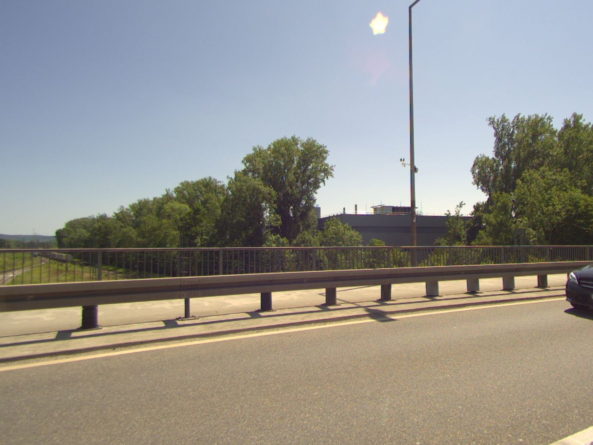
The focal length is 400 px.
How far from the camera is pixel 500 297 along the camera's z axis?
27.6 ft

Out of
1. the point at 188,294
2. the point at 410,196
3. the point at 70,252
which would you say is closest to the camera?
the point at 188,294

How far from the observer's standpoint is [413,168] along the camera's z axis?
12485 mm

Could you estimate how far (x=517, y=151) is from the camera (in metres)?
71.4

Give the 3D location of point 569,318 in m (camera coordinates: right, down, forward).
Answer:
(4.78, 1.62, 6.66)

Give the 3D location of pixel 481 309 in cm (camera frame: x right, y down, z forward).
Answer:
(356, 160, 739)

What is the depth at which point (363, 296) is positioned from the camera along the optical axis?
823 centimetres

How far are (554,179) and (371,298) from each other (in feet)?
179

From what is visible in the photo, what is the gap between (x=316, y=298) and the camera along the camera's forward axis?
808cm

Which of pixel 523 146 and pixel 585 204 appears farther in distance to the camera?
pixel 523 146

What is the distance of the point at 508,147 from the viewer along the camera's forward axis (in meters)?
76.7

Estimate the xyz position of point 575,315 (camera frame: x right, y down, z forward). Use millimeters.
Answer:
(5046, 1617, 6874)

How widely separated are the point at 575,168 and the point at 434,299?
3096 inches

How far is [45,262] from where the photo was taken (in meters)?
7.79

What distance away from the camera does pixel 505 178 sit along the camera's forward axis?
7387 cm

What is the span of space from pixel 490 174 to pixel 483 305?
78437mm

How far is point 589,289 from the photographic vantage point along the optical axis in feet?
24.1

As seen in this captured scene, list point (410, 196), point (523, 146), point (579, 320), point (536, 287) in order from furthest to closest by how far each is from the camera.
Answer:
point (523, 146) > point (410, 196) > point (536, 287) > point (579, 320)

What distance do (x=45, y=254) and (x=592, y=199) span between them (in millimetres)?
63747

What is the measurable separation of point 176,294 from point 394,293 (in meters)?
4.95

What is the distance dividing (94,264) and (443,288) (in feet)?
25.5

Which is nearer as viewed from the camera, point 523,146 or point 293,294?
point 293,294

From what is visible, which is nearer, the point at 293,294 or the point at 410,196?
the point at 293,294
